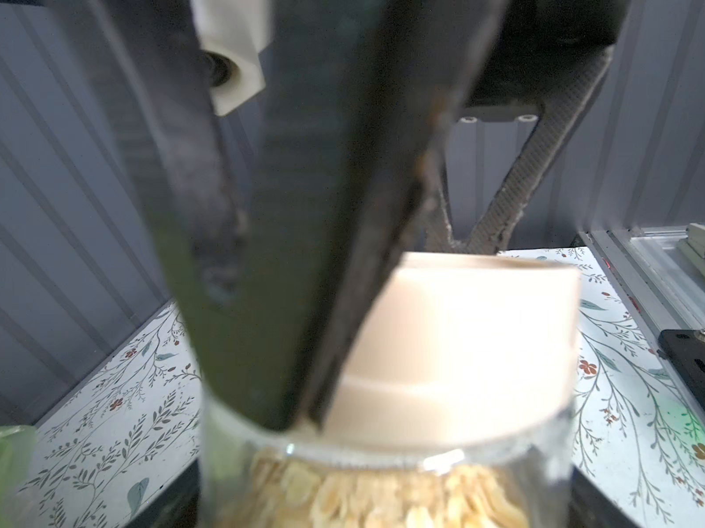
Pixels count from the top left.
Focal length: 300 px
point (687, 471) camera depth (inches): 8.2
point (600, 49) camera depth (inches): 2.6
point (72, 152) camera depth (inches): 18.8
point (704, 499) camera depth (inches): 7.6
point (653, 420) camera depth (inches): 9.4
